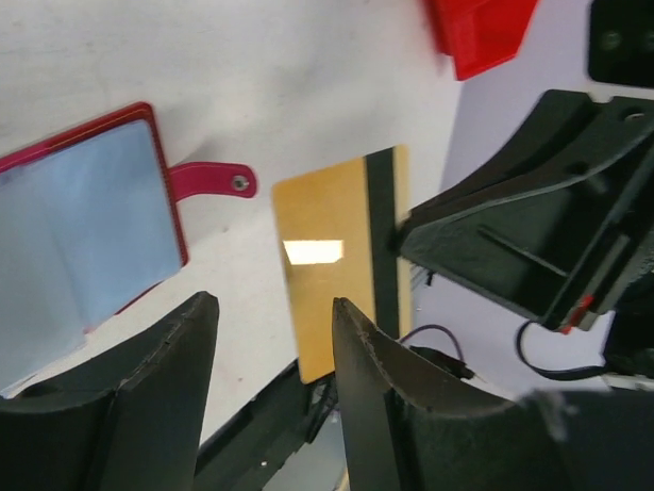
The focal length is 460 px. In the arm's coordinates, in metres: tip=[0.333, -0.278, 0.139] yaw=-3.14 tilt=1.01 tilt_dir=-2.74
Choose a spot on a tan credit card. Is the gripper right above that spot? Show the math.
Tan credit card: at (341, 203)
Where the gripper would land: (53, 207)
Offset right in the picture: about 0.034 m
Offset up in the picture: about 0.024 m
Picture right, in the arm's axes = (cos(yaw), sin(yaw)) = (cos(-3.14), sin(-3.14)) = (-1.000, -0.002)
Picture up, in the arm's axes = (-sin(yaw), cos(yaw)) = (0.002, -1.000)
Move = offset right * picture right + offset up * picture up = 0.034 * (-1.000, -0.002) + 0.024 * (0.002, -1.000) = (-0.034, -0.024) m
New position = tip + move = (0.333, -0.278) + (-0.034, -0.024) = (0.299, -0.302) m
Length of the move = sqrt((-0.034)^2 + (-0.024)^2) = 0.042 m
Lined up (within 0.02 m)? 0.042 >= 0.02, so no
